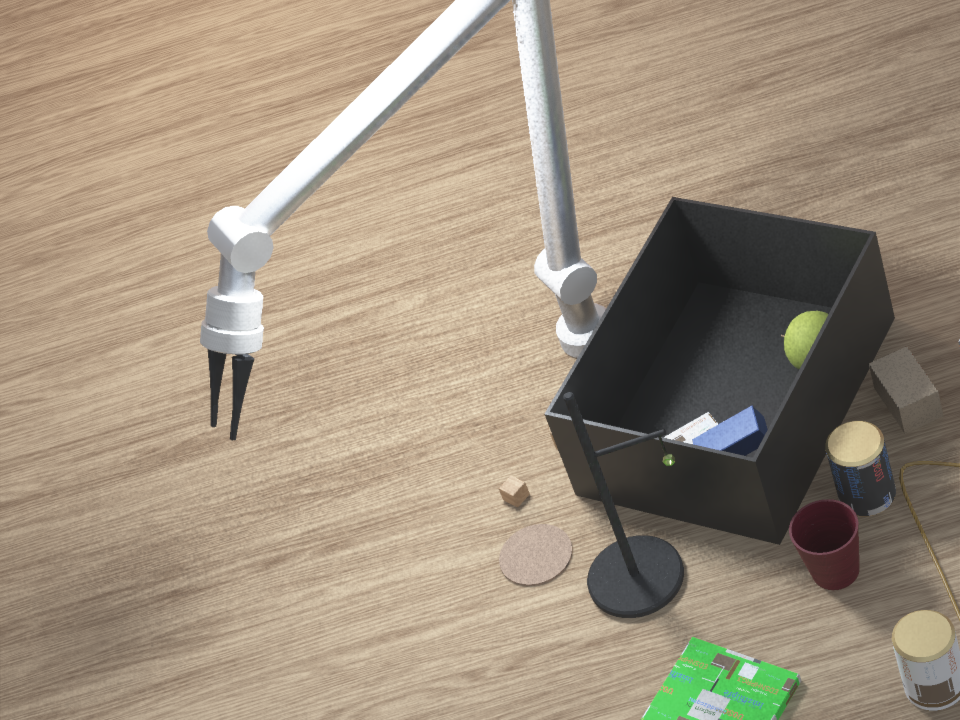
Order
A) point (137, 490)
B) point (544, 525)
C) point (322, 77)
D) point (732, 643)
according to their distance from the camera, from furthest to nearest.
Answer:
point (322, 77) → point (137, 490) → point (544, 525) → point (732, 643)

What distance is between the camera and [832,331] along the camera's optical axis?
3240mm

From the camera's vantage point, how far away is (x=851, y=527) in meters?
3.134

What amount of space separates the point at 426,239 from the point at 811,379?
788 millimetres

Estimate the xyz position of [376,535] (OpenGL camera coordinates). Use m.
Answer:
(-0.140, -0.238, -3.416)

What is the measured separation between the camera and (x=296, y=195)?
3.168m

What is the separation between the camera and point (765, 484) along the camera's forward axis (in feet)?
10.312

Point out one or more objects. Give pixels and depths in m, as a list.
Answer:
- box (906,390): 3.267 m
- coaster (535,555): 3.313 m

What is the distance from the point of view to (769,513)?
125.06 inches

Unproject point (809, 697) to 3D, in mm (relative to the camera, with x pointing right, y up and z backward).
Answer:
(400, -409, -3057)

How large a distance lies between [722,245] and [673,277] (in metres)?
0.081

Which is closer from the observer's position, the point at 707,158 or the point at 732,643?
the point at 732,643

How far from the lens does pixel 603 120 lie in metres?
3.850

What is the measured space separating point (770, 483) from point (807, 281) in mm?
399

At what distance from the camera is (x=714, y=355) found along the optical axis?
3.464 metres

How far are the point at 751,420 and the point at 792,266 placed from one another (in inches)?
11.23

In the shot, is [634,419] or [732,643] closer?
[732,643]

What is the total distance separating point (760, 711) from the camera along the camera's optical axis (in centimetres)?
304.5
